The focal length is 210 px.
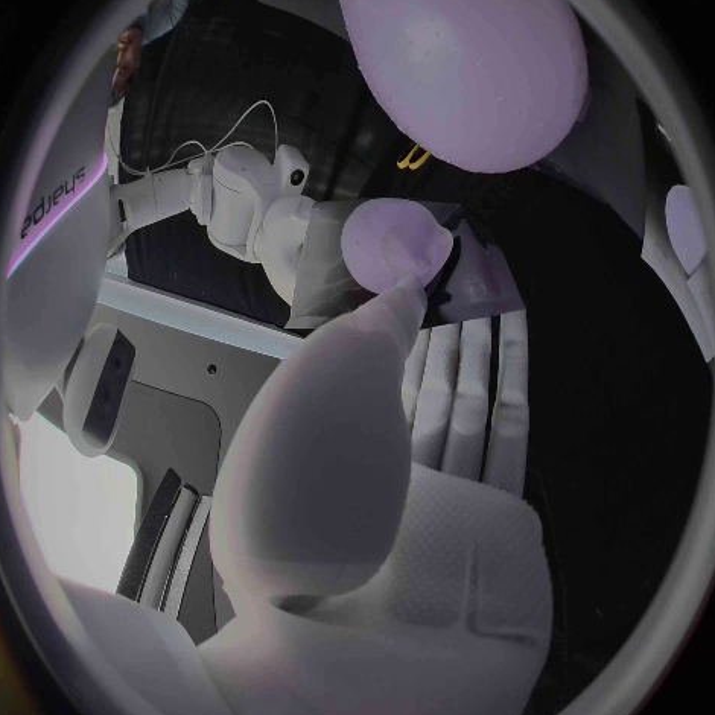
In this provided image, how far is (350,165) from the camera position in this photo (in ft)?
2.911

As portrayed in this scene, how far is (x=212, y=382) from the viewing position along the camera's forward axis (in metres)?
1.242

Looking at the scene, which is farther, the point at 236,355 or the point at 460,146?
the point at 236,355

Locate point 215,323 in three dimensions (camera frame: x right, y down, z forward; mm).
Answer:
(-1137, -220, 1416)

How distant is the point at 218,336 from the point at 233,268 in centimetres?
45.3

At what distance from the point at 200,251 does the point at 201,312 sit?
46.7 cm

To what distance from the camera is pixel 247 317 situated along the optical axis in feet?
5.127

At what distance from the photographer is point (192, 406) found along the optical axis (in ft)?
3.607

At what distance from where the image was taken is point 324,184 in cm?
94.7

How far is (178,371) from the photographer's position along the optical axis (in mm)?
1134

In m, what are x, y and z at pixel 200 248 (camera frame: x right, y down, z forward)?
(-1.025, -0.565, 1.043)

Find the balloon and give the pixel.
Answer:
(469,61)

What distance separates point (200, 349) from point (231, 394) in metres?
0.396

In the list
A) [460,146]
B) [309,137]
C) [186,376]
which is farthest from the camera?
[186,376]

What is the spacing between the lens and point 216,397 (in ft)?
4.005

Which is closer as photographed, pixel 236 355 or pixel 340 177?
pixel 340 177

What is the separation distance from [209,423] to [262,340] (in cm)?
65.1

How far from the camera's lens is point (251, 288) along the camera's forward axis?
1382 millimetres
